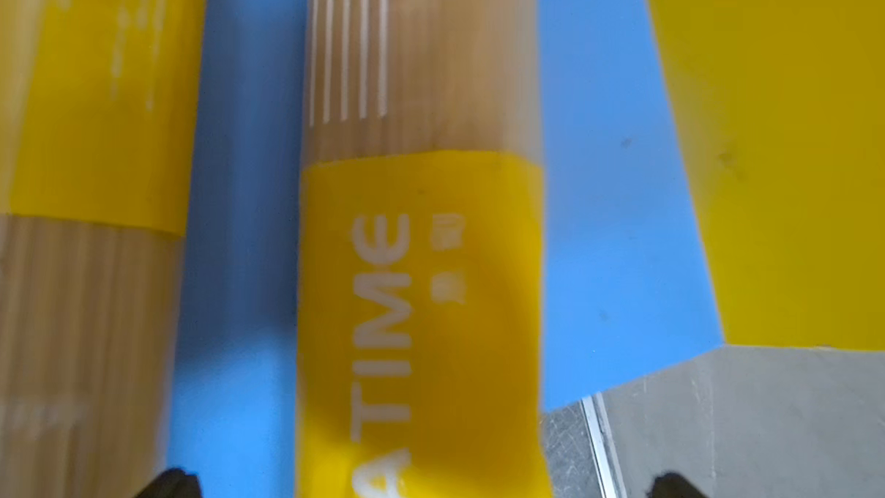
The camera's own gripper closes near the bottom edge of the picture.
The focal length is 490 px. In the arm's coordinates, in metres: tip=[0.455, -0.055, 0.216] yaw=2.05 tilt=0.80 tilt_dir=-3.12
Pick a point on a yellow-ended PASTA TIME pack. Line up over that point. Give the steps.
Yellow-ended PASTA TIME pack: at (422, 289)
Where the gripper would land: (371, 460)
Error right in the picture ≈ 0.011 m
Error up in the picture ≈ 0.038 m
Picture right, in the arm's axes = (cos(yaw), sin(yaw)) = (cos(2.05), sin(2.05)) = (-0.461, 0.887)
Picture up, in the arm's axes = (-sin(yaw), cos(yaw)) = (-0.887, -0.461)
Move = error right × picture right + error up × picture up = 0.011 × (-0.461, 0.887) + 0.038 × (-0.887, -0.461) = (-0.039, -0.008) m
Goal = tip + move = (0.455, -0.055) + (-0.039, -0.008) = (0.416, -0.063) m
Distance to move = √((-0.039)² + (-0.008)²) = 0.040 m
Lined up before the move (within 0.02 m)? 0.040 ≥ 0.02, so no
